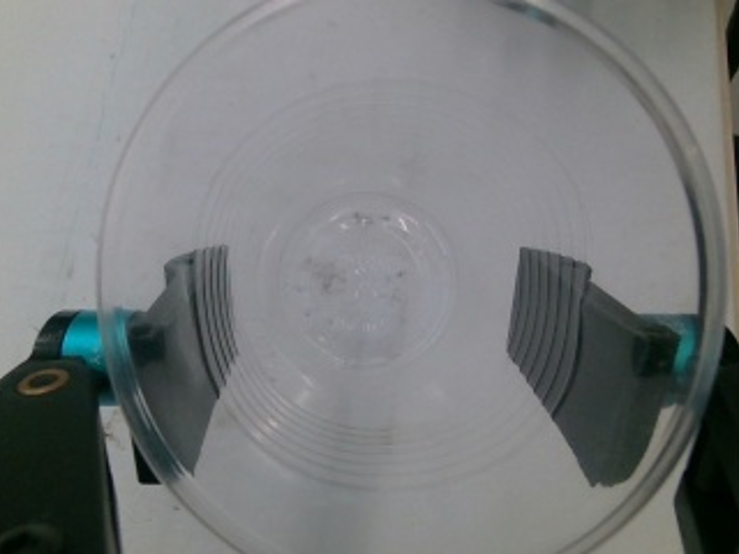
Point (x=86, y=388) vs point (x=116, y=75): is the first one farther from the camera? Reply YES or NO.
NO.

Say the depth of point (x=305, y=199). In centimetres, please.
14.3 centimeters.

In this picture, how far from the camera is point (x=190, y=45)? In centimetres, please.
25.6 centimeters.

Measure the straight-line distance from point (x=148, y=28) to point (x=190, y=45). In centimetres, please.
2.6 centimeters.

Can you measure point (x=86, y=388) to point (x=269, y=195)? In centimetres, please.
8.8 centimeters.

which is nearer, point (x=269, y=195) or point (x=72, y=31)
Point (x=269, y=195).

